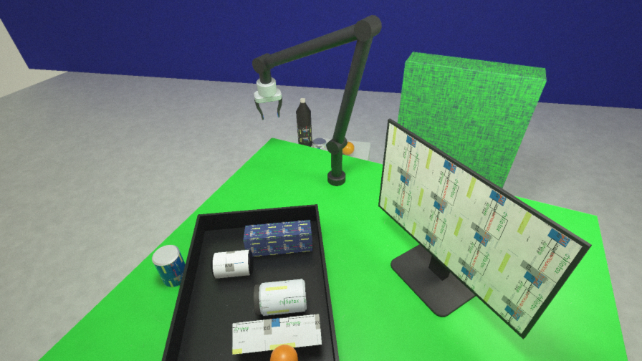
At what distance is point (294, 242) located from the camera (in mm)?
1068

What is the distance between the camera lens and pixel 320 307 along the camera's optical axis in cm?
95.3

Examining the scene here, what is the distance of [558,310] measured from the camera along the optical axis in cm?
93.4

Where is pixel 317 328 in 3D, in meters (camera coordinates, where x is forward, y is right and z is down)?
(0.827, -0.009, 0.355)

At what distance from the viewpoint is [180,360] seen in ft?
2.79

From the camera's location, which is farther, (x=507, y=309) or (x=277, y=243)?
(x=277, y=243)

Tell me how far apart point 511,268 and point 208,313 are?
769 mm

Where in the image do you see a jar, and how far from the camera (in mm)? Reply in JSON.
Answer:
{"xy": [279, 297], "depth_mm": 893}

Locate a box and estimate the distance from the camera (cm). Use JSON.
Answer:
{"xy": [276, 334], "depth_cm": 82.0}

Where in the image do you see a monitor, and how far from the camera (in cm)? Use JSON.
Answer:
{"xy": [471, 236], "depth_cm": 82.1}

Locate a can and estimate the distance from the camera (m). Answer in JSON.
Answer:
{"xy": [169, 265], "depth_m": 0.956}

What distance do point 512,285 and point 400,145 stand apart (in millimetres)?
424

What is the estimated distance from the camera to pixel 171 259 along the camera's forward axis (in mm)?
959

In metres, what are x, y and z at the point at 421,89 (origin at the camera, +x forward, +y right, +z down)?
(1.735, 0.506, -0.456)

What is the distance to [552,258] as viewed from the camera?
2.156 ft

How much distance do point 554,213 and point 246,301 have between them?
42.85 inches

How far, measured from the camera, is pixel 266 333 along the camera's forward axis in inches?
32.28

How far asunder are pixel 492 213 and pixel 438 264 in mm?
304

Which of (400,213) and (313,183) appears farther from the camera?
(313,183)

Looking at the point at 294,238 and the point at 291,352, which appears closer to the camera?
the point at 291,352

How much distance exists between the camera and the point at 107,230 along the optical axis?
2.34 metres
